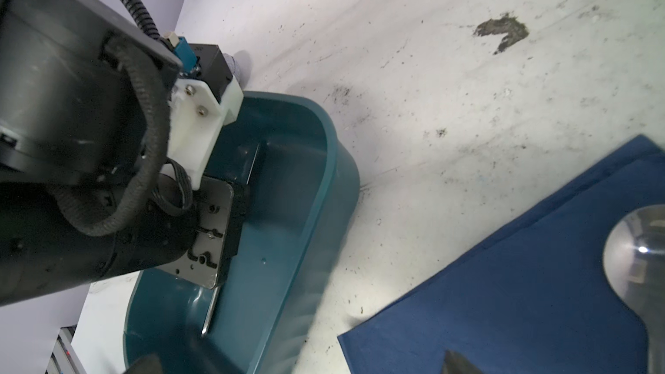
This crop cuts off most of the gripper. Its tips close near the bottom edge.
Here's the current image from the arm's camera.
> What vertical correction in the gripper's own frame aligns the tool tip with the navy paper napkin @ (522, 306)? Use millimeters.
Go 28 mm down.
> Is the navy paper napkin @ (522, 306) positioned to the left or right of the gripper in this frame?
right
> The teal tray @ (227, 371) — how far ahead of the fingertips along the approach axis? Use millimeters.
About 109 mm.
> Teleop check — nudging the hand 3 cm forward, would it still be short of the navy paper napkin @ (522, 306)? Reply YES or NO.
YES
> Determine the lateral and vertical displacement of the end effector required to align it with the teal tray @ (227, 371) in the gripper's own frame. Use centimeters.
It's 6.0 cm to the left and 15.9 cm down.
